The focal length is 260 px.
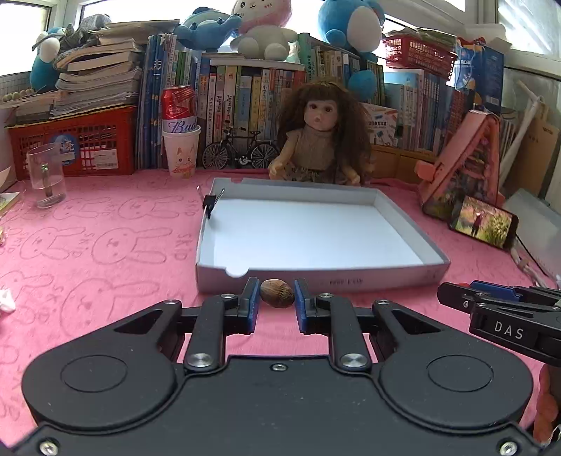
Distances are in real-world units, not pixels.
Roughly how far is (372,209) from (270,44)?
0.42 meters

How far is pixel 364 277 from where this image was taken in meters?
0.26

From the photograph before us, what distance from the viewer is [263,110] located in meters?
0.56

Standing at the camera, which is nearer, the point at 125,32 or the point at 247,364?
the point at 247,364

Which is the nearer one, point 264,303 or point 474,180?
point 264,303

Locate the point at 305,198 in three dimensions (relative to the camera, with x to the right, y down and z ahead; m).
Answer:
(0.046, -0.040, 0.457)

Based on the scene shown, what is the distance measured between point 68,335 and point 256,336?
0.583 feet

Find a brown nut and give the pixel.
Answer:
(276,297)

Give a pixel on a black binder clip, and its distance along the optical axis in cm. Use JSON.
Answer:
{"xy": [210, 203], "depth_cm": 33.7}

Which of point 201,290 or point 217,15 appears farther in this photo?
point 217,15

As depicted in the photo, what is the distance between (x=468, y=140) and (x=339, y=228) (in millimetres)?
329

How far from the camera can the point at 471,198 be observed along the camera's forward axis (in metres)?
0.42

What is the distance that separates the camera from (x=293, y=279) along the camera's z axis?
24.7cm

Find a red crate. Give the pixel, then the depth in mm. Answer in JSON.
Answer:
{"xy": [73, 145], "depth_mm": 441}

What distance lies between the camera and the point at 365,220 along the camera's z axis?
42.6 cm

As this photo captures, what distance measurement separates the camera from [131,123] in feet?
1.53

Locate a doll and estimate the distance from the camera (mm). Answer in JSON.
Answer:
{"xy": [319, 140], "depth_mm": 494}

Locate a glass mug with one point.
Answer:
(47,179)

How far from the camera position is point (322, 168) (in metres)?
0.52

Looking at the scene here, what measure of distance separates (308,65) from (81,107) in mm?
515

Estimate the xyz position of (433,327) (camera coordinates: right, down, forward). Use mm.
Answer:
(53, 37, 73)

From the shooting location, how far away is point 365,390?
0.158ft
